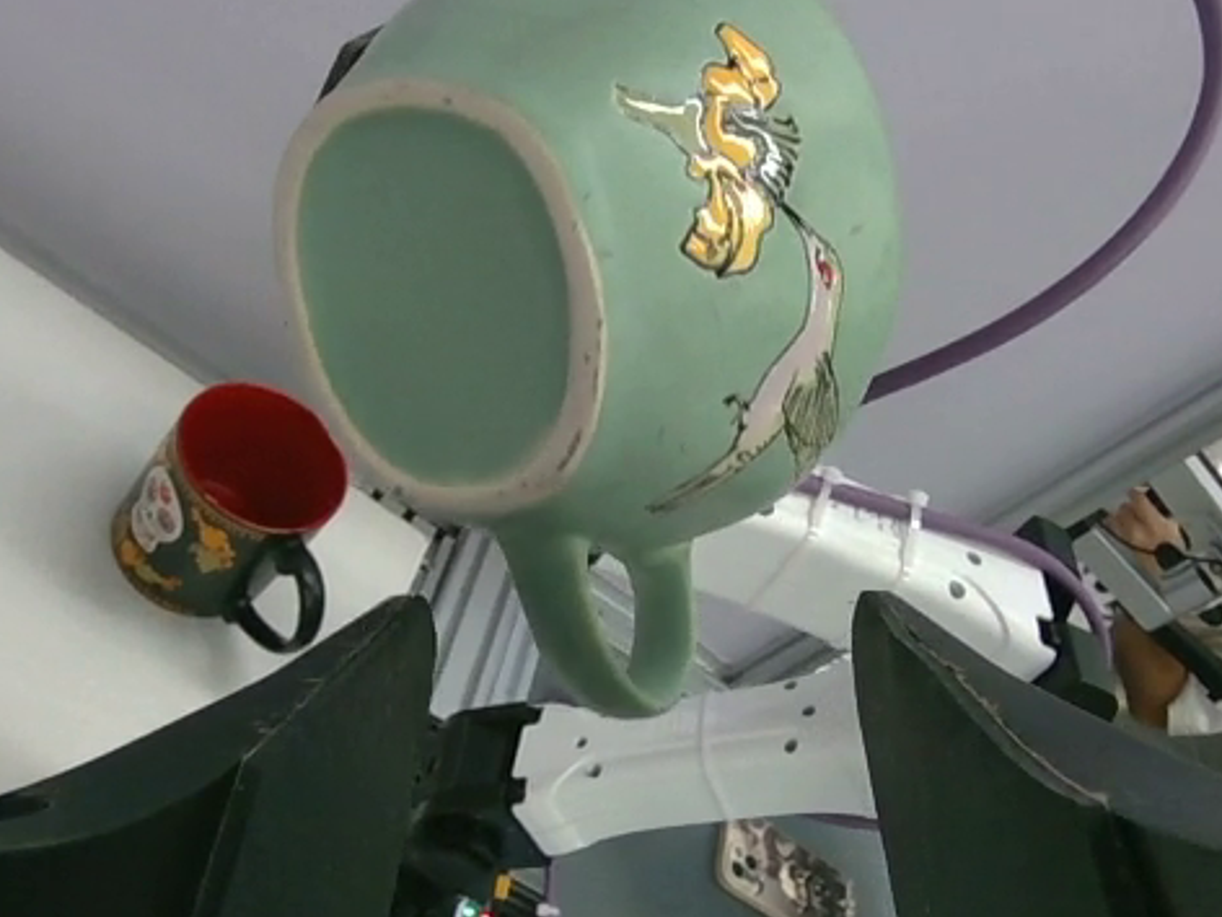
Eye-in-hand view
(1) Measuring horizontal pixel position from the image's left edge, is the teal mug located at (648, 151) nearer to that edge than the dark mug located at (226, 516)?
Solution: no
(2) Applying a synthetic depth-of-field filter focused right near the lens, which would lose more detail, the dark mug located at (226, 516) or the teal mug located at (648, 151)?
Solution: the dark mug
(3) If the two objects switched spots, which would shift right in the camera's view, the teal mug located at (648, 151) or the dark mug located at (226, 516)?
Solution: the dark mug
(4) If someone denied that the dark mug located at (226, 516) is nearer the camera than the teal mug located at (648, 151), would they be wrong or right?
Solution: right
